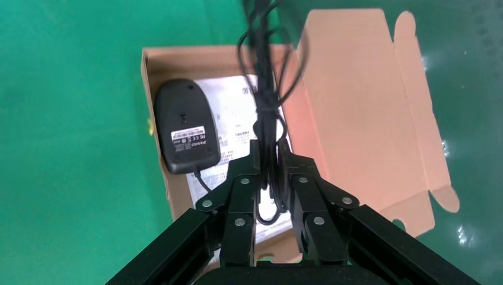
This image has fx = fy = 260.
**Compute the position of the white leaflet relative to the camera in inches. Axis convention: x right, y down, z forward.**
-0.8, -1.7, 13.1

**If the camera's axes are x right, y down, z forward, what are the coordinates of the black mouse relative to the camera, in inches?**
-2.7, -0.8, 10.4

